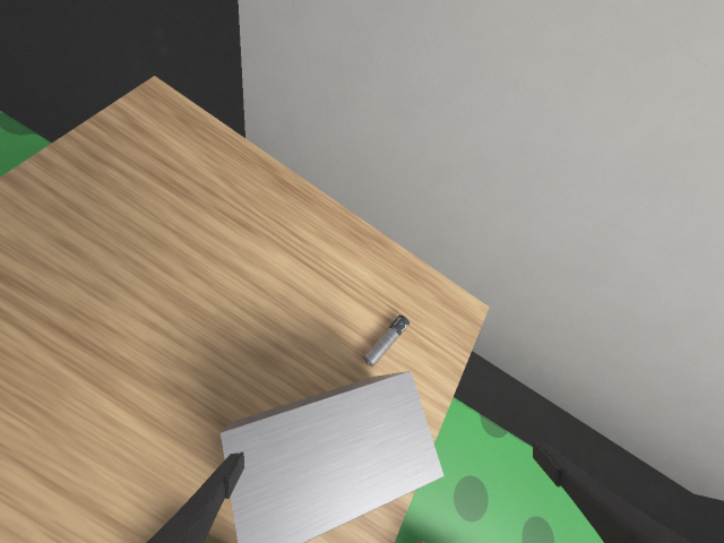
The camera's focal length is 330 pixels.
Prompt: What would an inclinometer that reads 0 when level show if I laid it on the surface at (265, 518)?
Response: 0 deg.

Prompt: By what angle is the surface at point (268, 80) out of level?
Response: 90 deg.

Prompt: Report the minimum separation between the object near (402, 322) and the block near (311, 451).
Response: 7 mm.

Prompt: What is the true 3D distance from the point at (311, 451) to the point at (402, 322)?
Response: 116 mm.

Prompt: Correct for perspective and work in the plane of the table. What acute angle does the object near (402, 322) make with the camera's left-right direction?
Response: 48 deg.

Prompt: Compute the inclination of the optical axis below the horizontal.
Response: 64 deg.

